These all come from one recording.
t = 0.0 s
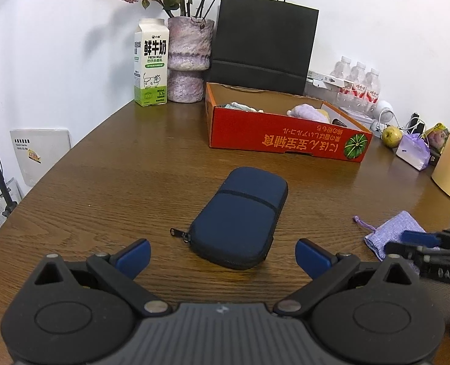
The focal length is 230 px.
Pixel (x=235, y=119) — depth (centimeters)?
The distance between the camera and pixel (x=235, y=119) comes out to 34.3 centimeters.
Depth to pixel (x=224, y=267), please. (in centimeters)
The distance from the camera to pixel (x=224, y=267) is 18.9 centimeters.
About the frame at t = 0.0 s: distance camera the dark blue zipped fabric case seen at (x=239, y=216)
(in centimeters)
The distance between the lens and the dark blue zipped fabric case seen at (x=239, y=216) is 20.4 centimeters.
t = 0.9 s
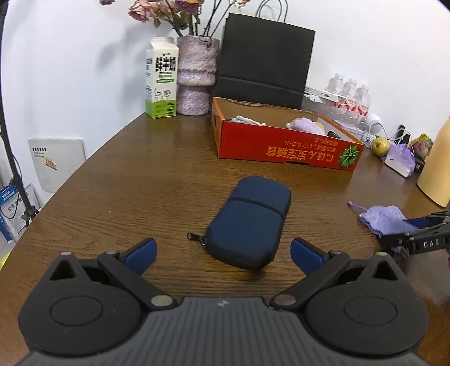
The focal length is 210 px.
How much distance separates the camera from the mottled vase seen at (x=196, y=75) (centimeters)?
The camera is separated from the mottled vase seen at (x=196, y=75) by 51.4 centimeters.
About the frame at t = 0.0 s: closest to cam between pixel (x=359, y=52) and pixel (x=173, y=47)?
Measured from the camera, the closer of pixel (x=359, y=52) and pixel (x=173, y=47) is pixel (x=173, y=47).
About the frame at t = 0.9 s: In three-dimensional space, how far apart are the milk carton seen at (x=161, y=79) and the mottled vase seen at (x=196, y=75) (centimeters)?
Between the milk carton seen at (x=161, y=79) and the mottled vase seen at (x=196, y=75), the distance is 9.6 centimeters.
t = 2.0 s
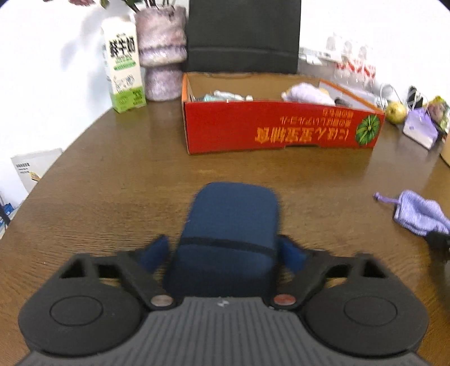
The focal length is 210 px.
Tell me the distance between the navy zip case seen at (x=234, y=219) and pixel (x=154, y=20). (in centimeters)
A string stretched from the navy zip case seen at (x=234, y=219) to pixel (x=154, y=20) would measure 45.4 centimeters.
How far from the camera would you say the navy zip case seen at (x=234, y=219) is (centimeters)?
Relative to the camera, the navy zip case seen at (x=234, y=219) sits at a depth of 14.5 centimeters.
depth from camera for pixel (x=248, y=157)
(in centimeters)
Looking through the camera, pixel (x=248, y=157) is about 26.2 centimeters away.
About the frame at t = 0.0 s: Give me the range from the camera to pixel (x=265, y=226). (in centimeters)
Pixel (x=265, y=226) lies at roughly 19.6 centimeters from the camera.
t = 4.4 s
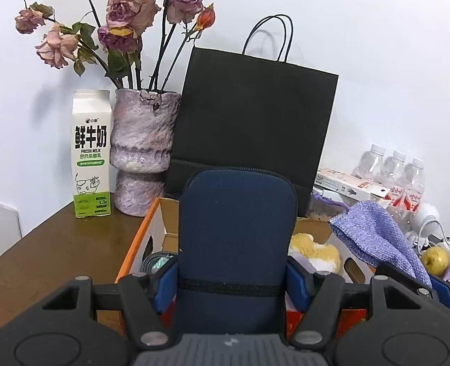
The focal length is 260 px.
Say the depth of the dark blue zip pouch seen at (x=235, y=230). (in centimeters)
From where the picture was taken, the dark blue zip pouch seen at (x=235, y=230) is about 13.6 centimeters away.
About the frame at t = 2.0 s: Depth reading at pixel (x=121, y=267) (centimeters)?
From the look of it, pixel (x=121, y=267) is 7.7 centimeters from the camera.
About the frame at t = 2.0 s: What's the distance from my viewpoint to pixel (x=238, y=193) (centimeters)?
Relative to the camera, pixel (x=238, y=193) sits at a depth of 16.5 centimeters.
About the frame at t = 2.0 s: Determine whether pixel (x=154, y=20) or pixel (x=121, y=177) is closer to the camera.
Of pixel (x=154, y=20) and pixel (x=121, y=177), nearest the camera position is pixel (x=121, y=177).
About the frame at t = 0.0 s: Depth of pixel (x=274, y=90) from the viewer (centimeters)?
The range from the camera to pixel (x=274, y=90) is 55.9 centimeters.
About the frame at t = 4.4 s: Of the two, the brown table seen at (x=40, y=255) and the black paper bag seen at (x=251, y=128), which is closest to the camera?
Of the brown table seen at (x=40, y=255) and the black paper bag seen at (x=251, y=128), nearest the camera position is the brown table.
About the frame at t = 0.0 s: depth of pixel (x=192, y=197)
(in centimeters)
Measured from the camera, pixel (x=192, y=197) is 26.5 centimeters away.
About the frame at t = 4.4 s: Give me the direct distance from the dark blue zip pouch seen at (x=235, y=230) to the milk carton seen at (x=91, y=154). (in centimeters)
Between the dark blue zip pouch seen at (x=235, y=230) and the milk carton seen at (x=91, y=154), the distance is 38.0 centimeters.
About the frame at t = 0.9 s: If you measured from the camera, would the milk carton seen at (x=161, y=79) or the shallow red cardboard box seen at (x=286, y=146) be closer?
Between the milk carton seen at (x=161, y=79) and the shallow red cardboard box seen at (x=286, y=146), the one that comes first in depth is the shallow red cardboard box.
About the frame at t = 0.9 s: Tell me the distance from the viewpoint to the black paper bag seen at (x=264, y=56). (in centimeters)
The distance from the camera to the black paper bag seen at (x=264, y=56) is 49.2 centimeters.
